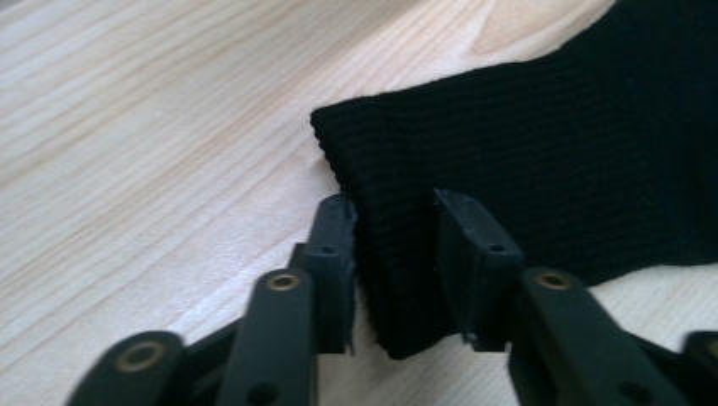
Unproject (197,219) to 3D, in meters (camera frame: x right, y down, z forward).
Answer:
(-0.049, 0.005, 0.113)

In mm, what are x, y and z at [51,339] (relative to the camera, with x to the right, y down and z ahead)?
(-85, 38, 102)

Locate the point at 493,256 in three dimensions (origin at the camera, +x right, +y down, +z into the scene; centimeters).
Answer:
(2.5, 1.0, 6.8)

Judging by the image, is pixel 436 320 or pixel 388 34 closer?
pixel 436 320

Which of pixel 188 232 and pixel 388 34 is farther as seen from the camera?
pixel 388 34

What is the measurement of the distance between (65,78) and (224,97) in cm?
5.4

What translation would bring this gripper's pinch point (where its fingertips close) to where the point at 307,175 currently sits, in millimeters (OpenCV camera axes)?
(-27, -15, 6)

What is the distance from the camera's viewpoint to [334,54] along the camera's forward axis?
131 mm

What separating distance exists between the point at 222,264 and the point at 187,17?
91 millimetres

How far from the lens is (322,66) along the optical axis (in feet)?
0.42

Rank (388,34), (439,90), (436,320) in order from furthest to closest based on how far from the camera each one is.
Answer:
(388,34), (439,90), (436,320)

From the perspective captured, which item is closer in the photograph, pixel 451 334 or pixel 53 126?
pixel 451 334

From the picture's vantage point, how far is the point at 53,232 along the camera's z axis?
109 mm

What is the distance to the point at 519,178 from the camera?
4.02 inches

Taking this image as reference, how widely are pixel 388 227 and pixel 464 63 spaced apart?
0.250 ft

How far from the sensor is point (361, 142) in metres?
0.10

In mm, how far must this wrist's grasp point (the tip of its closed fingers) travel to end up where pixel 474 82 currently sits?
51

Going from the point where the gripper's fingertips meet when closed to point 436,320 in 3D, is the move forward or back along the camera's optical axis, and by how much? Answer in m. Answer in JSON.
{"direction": "back", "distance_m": 0.025}

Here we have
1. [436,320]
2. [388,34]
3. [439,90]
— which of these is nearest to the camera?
[436,320]

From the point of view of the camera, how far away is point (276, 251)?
0.365 ft

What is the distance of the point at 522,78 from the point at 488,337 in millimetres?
84

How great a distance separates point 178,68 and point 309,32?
0.05 m

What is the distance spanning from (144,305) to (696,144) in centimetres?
17.3

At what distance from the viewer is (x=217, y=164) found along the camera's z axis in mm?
118

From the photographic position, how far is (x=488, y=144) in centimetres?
10.5

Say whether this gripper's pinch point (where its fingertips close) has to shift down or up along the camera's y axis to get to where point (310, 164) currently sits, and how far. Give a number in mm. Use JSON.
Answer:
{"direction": "up", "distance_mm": 19}

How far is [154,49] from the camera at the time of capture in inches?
5.03
